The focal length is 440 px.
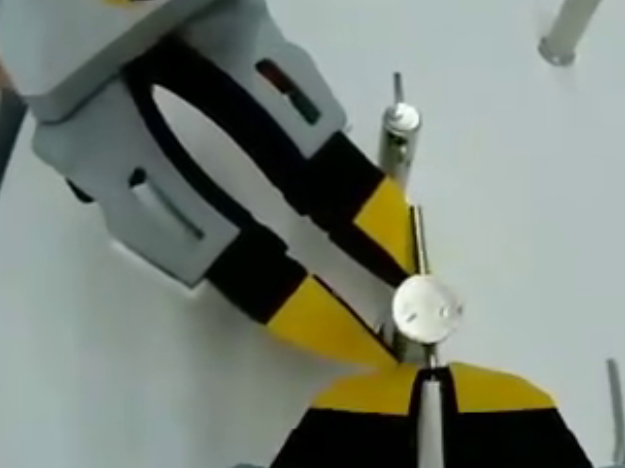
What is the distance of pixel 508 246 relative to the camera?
183mm

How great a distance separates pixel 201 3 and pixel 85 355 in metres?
0.156

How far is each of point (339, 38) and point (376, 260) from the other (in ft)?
0.520

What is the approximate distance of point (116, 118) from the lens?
10.7 centimetres

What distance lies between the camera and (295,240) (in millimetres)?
192

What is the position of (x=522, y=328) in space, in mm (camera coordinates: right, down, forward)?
(87, 43, 168)

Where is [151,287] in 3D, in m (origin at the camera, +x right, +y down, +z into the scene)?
(-0.073, 0.025, 0.188)

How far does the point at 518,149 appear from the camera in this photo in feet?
0.661

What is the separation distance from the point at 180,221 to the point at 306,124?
47 mm

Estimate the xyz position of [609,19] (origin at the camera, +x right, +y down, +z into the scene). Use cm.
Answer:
(21.4, -15.8, 24.0)

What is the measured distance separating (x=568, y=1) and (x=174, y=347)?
0.267m

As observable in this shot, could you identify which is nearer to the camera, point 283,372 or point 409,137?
point 409,137

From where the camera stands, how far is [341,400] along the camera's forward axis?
0.094 meters

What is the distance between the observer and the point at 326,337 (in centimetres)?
12.5

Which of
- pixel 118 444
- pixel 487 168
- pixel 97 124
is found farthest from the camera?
pixel 487 168

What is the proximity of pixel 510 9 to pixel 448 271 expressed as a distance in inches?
7.61

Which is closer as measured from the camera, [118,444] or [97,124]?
[97,124]

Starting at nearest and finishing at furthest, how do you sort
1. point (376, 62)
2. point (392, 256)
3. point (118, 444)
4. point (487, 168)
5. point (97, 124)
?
point (97, 124)
point (392, 256)
point (118, 444)
point (487, 168)
point (376, 62)

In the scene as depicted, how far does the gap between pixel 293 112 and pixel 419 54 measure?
0.138m

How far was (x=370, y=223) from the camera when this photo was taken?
0.132 m

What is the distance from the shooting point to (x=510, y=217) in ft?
0.617

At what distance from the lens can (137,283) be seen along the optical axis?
190 mm

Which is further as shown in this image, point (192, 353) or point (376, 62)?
point (376, 62)
